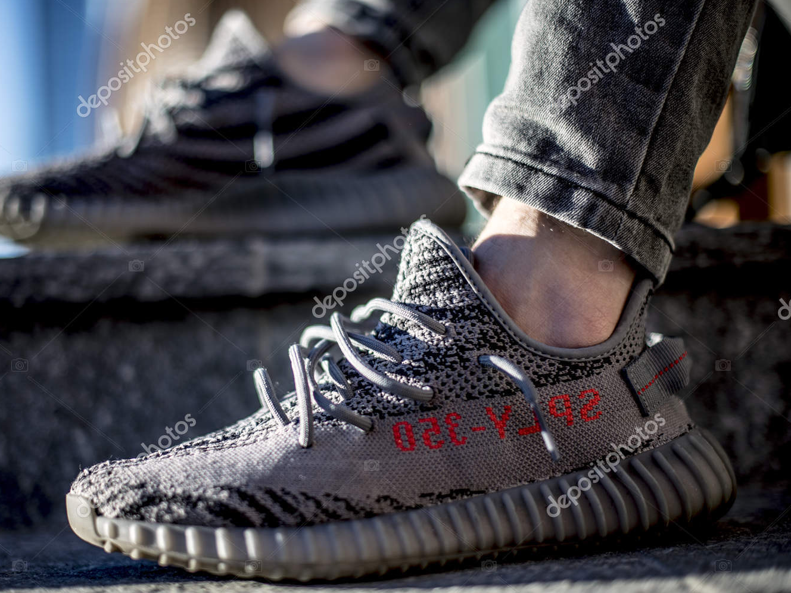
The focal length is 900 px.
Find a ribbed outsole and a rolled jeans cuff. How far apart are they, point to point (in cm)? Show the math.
Ribbed outsole: pixel (443, 524), depth ~ 37.2 cm
Rolled jeans cuff: pixel (566, 204), depth ~ 39.7 cm
Gap across the image ~ 14.9 cm
Depth gap = 39.7 - 37.2 = 2.5 cm
Distance = sqrt(gap across the image**2 + depth gap**2) = sqrt(14.9**2 + 2.5**2) = 15.1 cm
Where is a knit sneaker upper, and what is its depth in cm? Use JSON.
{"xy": [399, 425], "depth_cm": 38.6}
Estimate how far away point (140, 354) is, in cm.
55.5
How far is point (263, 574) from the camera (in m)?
0.360
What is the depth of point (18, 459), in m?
0.536
